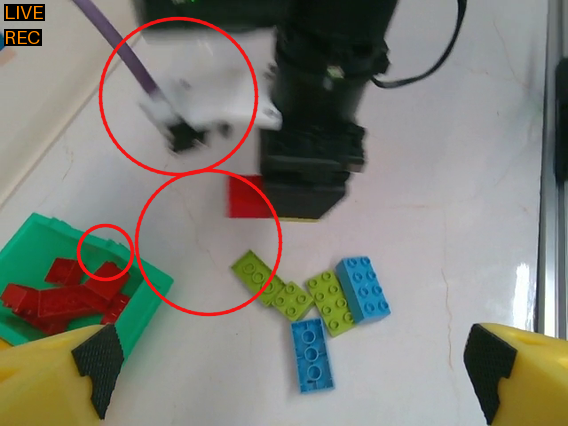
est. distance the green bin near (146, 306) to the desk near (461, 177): 38.5 centimetres.
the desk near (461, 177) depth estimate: 41.2 centimetres.
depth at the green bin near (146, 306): 36.5 centimetres.
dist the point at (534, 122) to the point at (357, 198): 24.5 centimetres.
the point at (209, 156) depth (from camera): 50.2 centimetres.
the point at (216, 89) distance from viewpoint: 21.0 centimetres.
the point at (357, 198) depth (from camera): 42.3 centimetres.
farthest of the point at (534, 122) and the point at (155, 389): The point at (534, 122).
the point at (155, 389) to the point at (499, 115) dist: 52.0 centimetres.
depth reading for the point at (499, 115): 44.7 centimetres.
